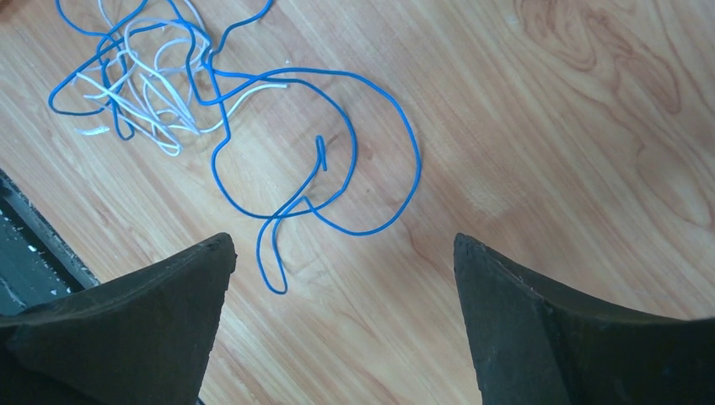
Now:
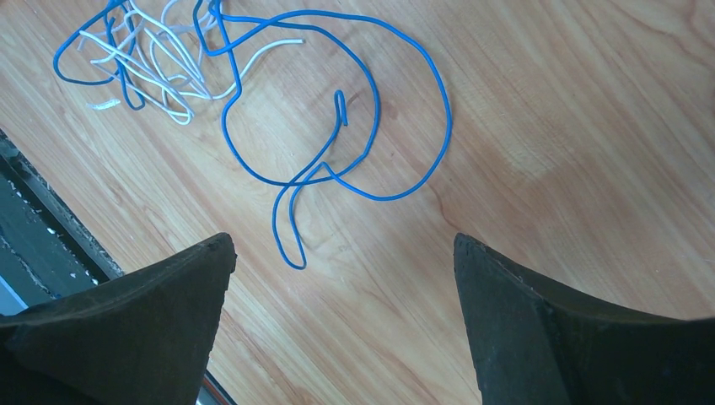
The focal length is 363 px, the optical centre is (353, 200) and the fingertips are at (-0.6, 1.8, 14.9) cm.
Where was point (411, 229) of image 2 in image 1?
[384, 258]
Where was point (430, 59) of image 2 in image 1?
[401, 110]
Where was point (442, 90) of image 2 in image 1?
[412, 137]
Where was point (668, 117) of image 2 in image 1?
[602, 171]
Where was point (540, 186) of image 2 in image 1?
[497, 223]
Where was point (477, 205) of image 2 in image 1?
[443, 239]
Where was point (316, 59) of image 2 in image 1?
[300, 103]
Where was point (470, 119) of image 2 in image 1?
[437, 163]
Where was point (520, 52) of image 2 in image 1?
[480, 108]
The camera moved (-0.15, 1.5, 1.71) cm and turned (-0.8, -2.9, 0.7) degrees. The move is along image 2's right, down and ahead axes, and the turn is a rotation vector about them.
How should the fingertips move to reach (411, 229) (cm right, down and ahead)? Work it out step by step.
In image 1: (384, 258)
Lens distortion: small
With the camera's turn undone = (384, 258) rotated by (0.8, 2.9, -0.7) degrees = (403, 253)
Parallax in y = 253 - 229 = 24 px
Pixels from centre = 253 - 200 = 53 px
Depth = (focal length · move down - pixels from centre · move ahead) / parallax = (363 · 1.5 - 53 · 1.71) / 24 = (544.5 - 90.63) / 24 = 453.87 / 24 = 18.9 cm
Right of the camera = (x - centre x) · depth / focal length = (411 - 353) · 18.9 / 363 = 3.0 cm
Down from the camera = (y - centre y) · depth / focal length = (229 - 200) · 18.9 / 363 = 1.5 cm
From the fingertips = (right, down, depth) - fingertips = (3.0, 1.5, 18.9) - (-0.6, 1.8, 14.9) = (3.6, -0.3, 4.0) cm
Between the fingers? no
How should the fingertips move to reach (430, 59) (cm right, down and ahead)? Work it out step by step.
In image 1: (401, 110)
Lens distortion: small
With the camera's turn undone = (401, 110) rotated by (0.8, 2.9, -0.7) degrees = (419, 103)
Parallax in y = 103 - 59 = 44 px
Pixels from centre = 103 - 200 = -97 px
Depth = (focal length · move down - pixels from centre · move ahead) / parallax = (363 · 1.5 - (-97) · 1.71) / 44 = (544.5 - (-165.87)) / 44 = 710.37 / 44 = 16.1 cm
Right of the camera = (x - centre x) · depth / focal length = (430 - 353) · 16.1 / 363 = 3.4 cm
Down from the camera = (y - centre y) · depth / focal length = (59 - 200) · 16.1 / 363 = -6.3 cm
From the fingertips = (right, down, depth) - fingertips = (3.4, -6.3, 16.1) - (-0.6, 1.8, 14.9) = (4.0, -8.1, 1.2) cm
Between the fingers? no
